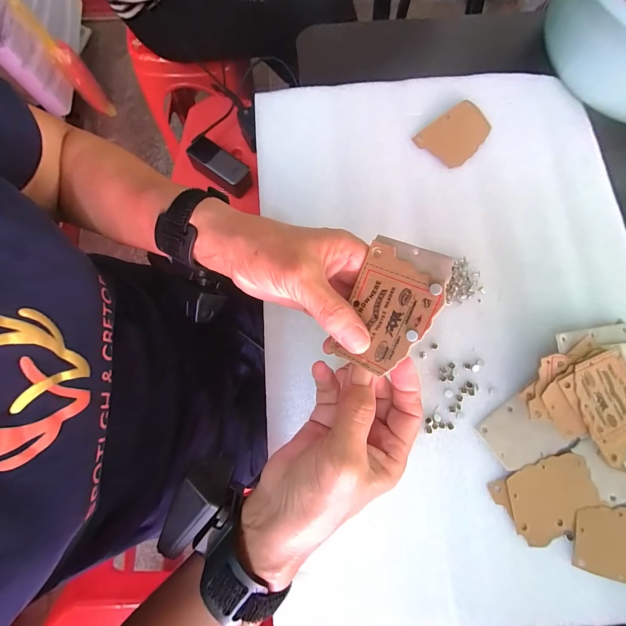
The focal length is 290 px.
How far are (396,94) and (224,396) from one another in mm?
402

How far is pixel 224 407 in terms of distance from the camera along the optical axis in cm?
36.2

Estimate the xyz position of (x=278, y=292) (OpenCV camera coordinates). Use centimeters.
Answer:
(-2.2, -1.3, 19.1)

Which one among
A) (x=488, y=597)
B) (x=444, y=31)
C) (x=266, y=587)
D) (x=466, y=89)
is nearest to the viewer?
(x=266, y=587)

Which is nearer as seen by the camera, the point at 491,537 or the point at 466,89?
the point at 491,537

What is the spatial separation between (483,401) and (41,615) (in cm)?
65.2

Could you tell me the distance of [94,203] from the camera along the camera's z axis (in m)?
0.248

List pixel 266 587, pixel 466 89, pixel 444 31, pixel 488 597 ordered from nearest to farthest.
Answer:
pixel 266 587
pixel 488 597
pixel 466 89
pixel 444 31

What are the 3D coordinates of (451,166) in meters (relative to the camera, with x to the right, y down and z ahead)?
(0.148, -0.157, 0.312)

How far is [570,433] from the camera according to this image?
245 mm

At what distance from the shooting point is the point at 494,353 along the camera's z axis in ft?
0.888

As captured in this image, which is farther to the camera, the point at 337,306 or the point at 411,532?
the point at 411,532

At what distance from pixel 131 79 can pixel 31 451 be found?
1.871 meters

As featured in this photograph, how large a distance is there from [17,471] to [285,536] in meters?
0.144

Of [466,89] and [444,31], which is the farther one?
[444,31]

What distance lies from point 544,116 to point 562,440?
0.340 metres

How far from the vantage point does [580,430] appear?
242mm

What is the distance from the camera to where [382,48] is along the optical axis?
1.259 feet

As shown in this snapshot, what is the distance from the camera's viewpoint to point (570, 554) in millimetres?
234

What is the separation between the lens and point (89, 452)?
0.188 metres

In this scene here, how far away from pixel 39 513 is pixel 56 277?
0.131 metres

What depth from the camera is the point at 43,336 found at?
0.168 metres

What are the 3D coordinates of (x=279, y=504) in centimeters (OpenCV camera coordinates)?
(-2.1, 11.8, 18.0)
